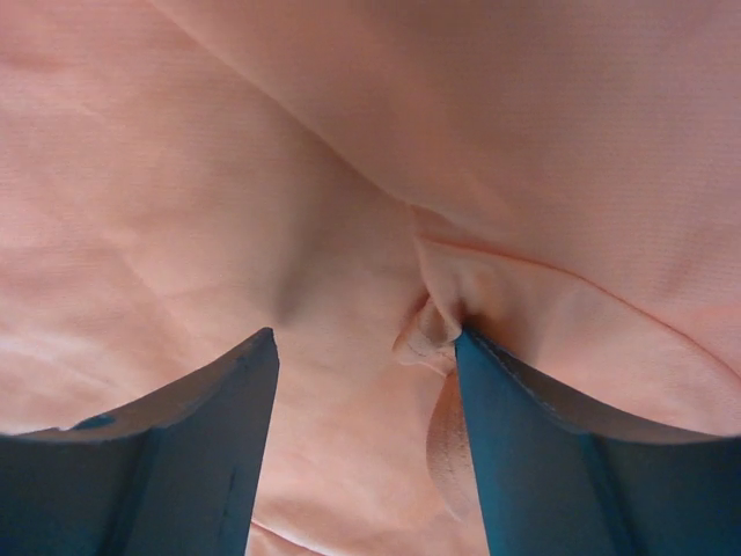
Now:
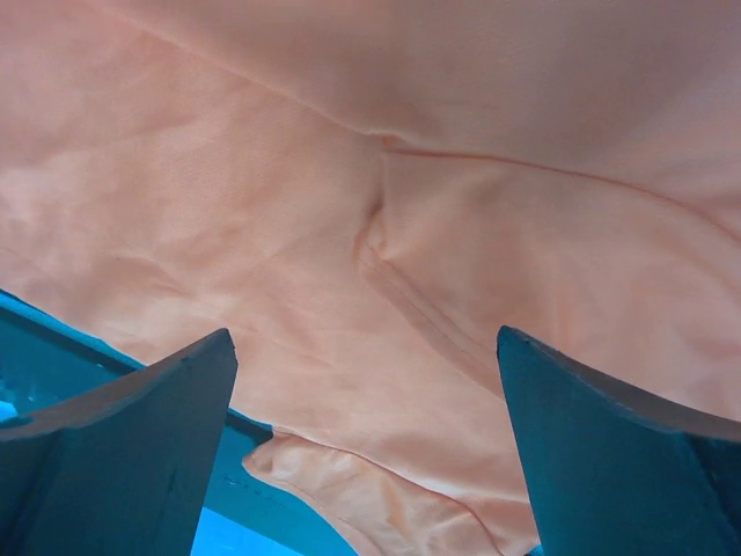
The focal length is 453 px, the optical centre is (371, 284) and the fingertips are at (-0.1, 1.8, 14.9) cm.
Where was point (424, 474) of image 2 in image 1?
[314, 542]
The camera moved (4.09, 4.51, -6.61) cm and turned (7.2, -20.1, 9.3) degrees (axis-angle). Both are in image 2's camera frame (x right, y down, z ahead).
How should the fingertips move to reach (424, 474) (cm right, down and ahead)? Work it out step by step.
In image 1: (314, 542)
Lens distortion: small
With the camera's turn undone = (314, 542) rotated by (-7.2, 20.1, -9.3) degrees = (530, 628)
Disparity in y = 628 - 474 = 154 px
Pixels from centre = 628 - 284 = 344 px
Depth = (focal length * move down - pixels from centre * move ahead) / disparity = (453 * 4.51 - 344 * (-6.61)) / 154 = (2043.03 - (-2273.84)) / 154 = 4316.87 / 154 = 28.0 cm
Right of the camera = (x - centre x) * depth / focal length = (424 - 371) * 28.0 / 453 = 3.3 cm
Down from the camera = (y - centre y) * depth / focal length = (474 - 284) * 28.0 / 453 = 11.7 cm
Offset = (right, down, depth) - fingertips = (3.3, 11.7, 28.0) - (-0.1, 1.8, 14.9) = (3.4, 9.9, 13.1) cm
Between the fingers? no
